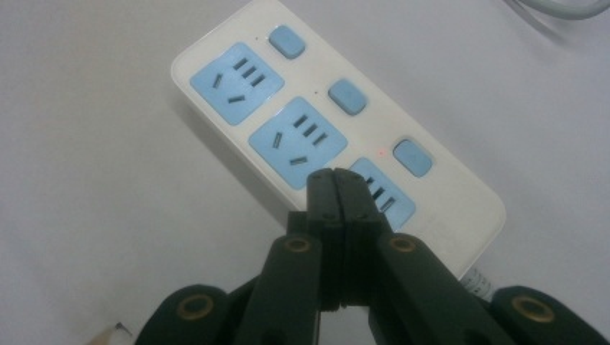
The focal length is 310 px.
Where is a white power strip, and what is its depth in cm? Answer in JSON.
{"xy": [338, 137], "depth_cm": 14.5}
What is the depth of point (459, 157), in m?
0.177
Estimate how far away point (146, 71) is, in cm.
18.1
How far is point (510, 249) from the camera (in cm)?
16.6
